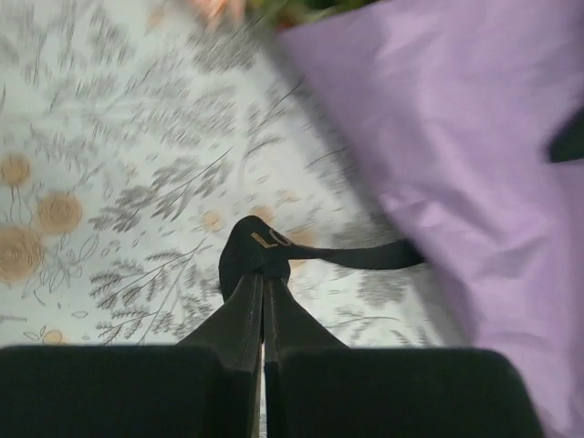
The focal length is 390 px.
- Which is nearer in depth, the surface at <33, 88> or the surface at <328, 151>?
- The surface at <33, 88>.
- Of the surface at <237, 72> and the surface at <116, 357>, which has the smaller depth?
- The closer one is the surface at <116, 357>.
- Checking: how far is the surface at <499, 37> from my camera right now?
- The surface at <499, 37> sits about 12 inches away.
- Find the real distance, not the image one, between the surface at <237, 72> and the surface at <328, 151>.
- Close to 4 inches.
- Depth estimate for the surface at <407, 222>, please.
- Its depth is about 12 inches.
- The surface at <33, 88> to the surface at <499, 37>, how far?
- Straight line: 13 inches.
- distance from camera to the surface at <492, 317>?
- Around 13 inches.
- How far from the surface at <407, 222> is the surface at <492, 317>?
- Looks like 4 inches.
